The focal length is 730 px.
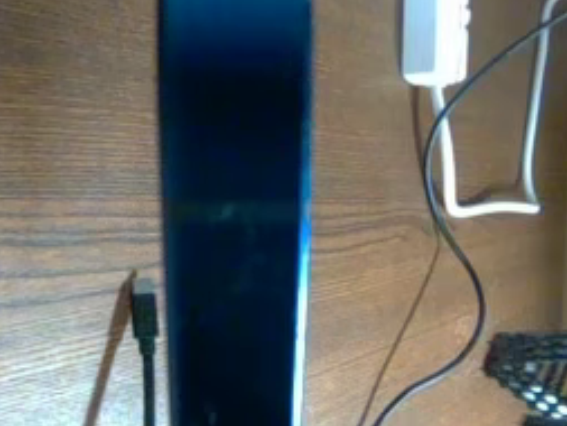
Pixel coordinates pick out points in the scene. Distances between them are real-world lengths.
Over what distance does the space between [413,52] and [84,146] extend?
0.281 m

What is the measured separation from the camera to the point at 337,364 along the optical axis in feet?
1.448

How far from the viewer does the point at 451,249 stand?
1.913ft

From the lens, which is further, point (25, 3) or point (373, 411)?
point (373, 411)

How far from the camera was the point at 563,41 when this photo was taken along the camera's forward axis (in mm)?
824

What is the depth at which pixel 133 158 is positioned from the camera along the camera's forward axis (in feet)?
0.968

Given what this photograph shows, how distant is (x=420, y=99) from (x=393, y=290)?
13.5cm

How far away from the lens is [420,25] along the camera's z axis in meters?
0.487

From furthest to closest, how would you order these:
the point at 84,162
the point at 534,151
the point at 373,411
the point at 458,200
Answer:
1. the point at 534,151
2. the point at 458,200
3. the point at 373,411
4. the point at 84,162

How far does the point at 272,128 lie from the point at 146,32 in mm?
263

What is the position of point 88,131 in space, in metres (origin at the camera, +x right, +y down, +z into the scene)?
(-0.075, -0.031, 0.275)

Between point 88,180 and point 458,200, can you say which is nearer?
point 88,180

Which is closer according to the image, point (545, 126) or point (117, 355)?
point (117, 355)

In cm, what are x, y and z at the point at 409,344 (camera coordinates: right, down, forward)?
(9.0, 9.5, 52.8)

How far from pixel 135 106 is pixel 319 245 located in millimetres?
158

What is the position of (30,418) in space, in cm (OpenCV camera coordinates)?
(-9.2, 7.5, 25.7)

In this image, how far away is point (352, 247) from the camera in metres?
0.450

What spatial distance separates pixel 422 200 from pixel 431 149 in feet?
0.128

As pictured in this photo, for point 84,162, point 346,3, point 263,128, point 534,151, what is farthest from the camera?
point 534,151

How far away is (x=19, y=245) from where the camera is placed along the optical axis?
251mm

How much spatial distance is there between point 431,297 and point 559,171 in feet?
1.182

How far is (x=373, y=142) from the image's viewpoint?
18.35 inches

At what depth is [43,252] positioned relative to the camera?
0.260 metres
